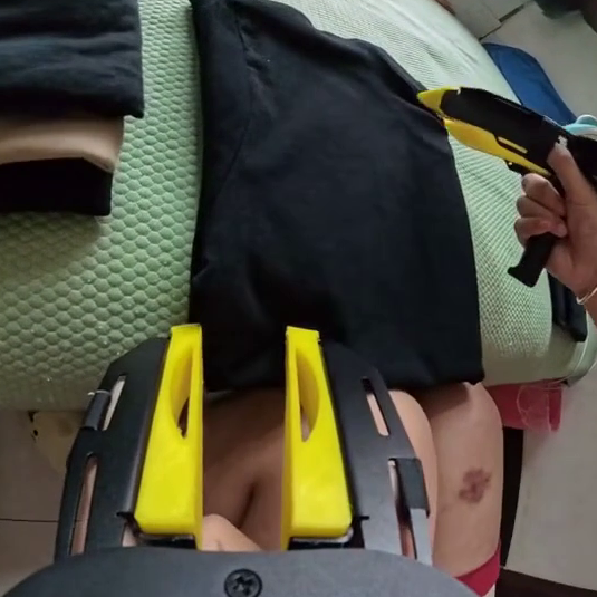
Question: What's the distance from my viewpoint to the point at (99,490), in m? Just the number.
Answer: 0.053

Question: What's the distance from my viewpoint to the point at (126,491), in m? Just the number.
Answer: 0.054

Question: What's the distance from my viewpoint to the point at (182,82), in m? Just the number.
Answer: 0.171

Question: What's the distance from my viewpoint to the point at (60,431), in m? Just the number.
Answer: 0.349

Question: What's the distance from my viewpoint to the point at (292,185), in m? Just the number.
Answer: 0.182

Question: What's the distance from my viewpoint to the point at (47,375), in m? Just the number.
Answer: 0.121

